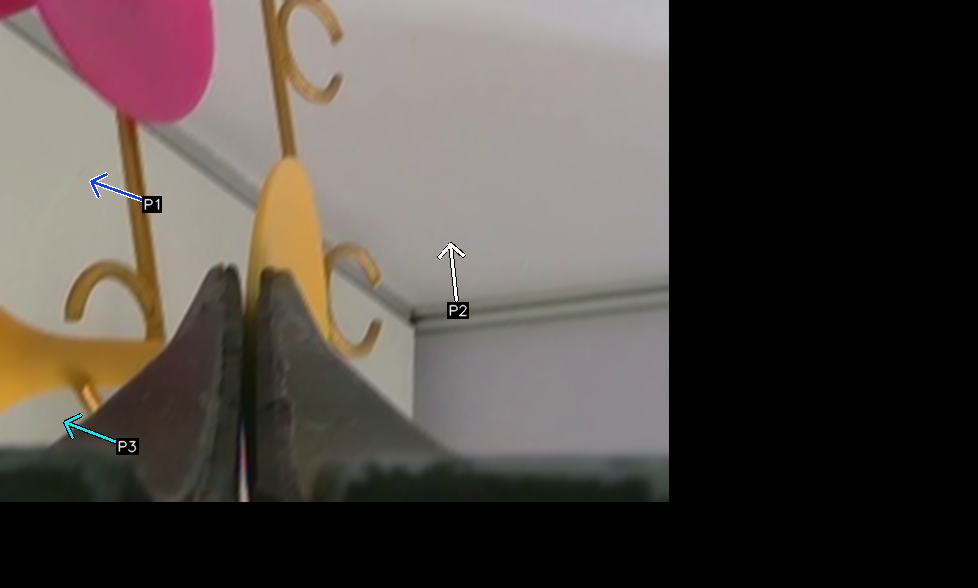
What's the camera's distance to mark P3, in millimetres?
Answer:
618 mm
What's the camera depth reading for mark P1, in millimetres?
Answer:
676 mm
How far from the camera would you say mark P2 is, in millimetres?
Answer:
993 mm
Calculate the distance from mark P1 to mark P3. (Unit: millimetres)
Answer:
180 mm
